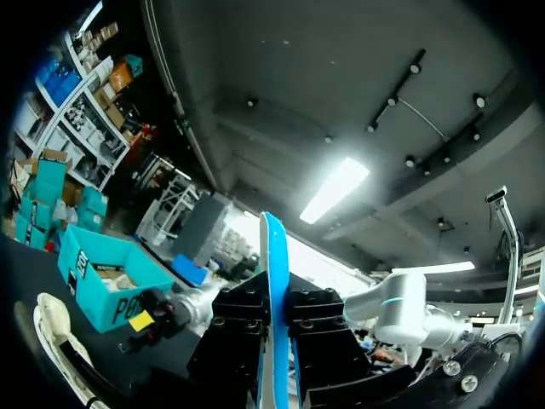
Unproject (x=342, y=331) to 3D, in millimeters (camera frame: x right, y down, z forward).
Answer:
(28, 53, 62)

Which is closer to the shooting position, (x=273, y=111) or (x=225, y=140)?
(x=273, y=111)

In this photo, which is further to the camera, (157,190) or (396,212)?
(157,190)

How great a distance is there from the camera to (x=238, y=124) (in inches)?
129.28

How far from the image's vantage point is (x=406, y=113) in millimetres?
1488

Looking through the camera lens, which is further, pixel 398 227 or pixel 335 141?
pixel 398 227

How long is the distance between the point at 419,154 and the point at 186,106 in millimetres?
4051

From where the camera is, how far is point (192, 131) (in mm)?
3465

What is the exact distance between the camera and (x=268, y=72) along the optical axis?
2.042m

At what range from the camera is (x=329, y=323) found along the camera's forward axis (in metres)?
0.068

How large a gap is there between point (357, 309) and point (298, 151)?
122.85 inches

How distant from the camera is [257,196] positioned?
18.868 feet

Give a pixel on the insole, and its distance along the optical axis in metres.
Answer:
(275, 282), 0.095 metres

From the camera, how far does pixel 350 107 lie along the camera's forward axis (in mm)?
1925

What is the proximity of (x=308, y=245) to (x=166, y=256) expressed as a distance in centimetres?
441.8

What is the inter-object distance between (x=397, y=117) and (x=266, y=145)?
2560 millimetres

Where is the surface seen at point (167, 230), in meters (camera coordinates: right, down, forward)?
(-2.609, 0.480, 3.623)

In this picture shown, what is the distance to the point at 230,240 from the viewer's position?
5544 millimetres
